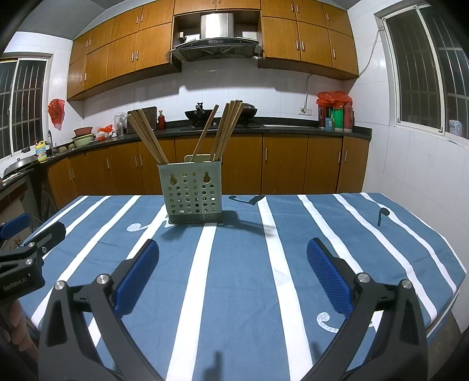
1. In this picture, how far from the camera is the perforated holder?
14.6in
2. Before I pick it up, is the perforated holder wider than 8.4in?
no
